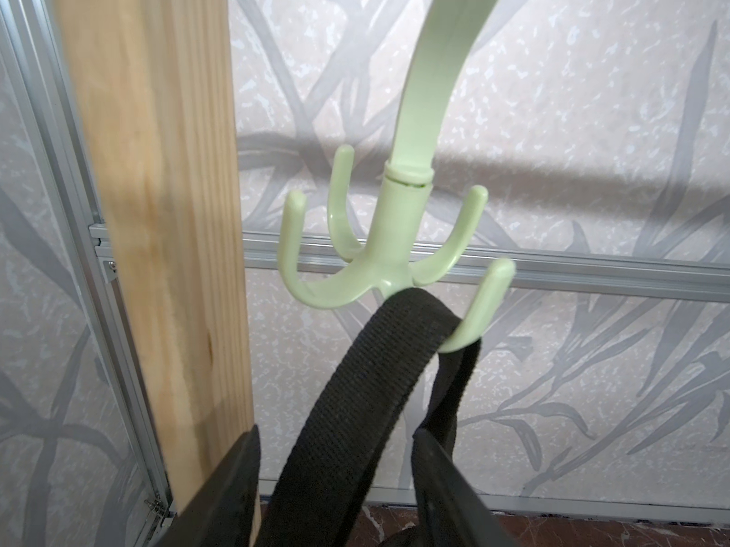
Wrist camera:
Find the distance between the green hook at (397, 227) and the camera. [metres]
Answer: About 0.096 m
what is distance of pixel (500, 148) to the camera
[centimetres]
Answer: About 31.4 cm
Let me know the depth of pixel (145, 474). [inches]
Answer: About 16.8 in
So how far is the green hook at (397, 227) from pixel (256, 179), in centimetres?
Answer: About 25.0 cm
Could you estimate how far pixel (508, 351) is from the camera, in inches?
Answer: About 16.6 in
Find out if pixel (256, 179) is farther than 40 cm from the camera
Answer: No
